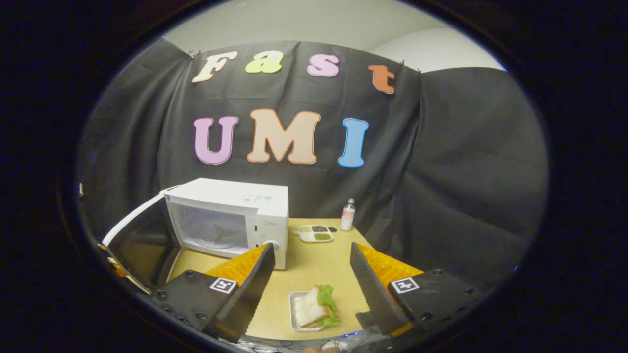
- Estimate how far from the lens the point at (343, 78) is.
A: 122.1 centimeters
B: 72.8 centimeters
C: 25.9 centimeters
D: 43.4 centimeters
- B
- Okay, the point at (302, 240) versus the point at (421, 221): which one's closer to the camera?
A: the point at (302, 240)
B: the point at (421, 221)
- A
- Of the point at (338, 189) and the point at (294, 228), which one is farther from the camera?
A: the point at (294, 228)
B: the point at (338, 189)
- B
